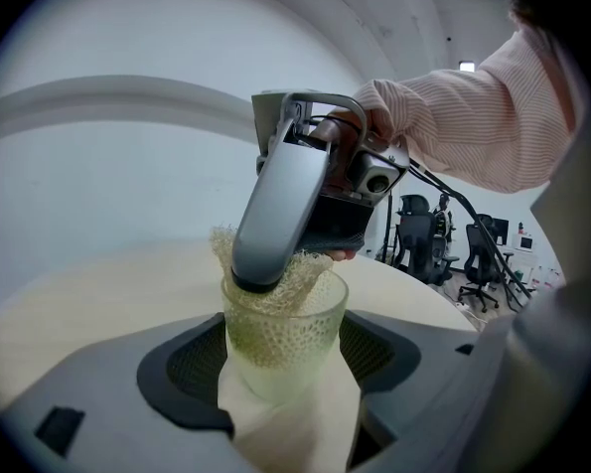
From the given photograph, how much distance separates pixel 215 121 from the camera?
59.7 centimetres

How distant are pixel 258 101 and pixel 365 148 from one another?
103 millimetres

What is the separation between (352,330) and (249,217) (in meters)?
0.07

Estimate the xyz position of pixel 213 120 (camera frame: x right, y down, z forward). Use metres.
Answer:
(-0.411, -0.594, 0.589)

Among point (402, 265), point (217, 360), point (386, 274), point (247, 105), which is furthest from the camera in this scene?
point (402, 265)

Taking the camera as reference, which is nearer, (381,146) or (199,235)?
(381,146)

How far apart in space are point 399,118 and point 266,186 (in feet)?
0.49

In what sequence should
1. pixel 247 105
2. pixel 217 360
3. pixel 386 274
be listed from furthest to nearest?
pixel 247 105 > pixel 386 274 > pixel 217 360

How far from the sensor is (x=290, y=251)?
0.247ft

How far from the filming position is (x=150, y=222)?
18.73 inches

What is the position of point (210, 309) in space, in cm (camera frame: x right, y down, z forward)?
(-12.2, 10.5, 18.3)

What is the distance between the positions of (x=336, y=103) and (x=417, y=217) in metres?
1.47

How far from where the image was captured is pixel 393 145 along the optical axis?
11.4cm

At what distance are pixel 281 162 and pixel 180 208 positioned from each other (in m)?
0.70

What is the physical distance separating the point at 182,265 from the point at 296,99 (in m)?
0.40

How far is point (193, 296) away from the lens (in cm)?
20.3

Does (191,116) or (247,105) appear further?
(247,105)

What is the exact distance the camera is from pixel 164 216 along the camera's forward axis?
0.52 meters

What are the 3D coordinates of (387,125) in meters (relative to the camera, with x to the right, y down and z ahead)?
(0.084, -0.099, 0.105)

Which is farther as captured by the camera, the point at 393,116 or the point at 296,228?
the point at 393,116

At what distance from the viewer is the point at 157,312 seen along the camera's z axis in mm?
144

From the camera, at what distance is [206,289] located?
9.11 inches

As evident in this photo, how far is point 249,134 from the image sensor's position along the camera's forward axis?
73.7 cm
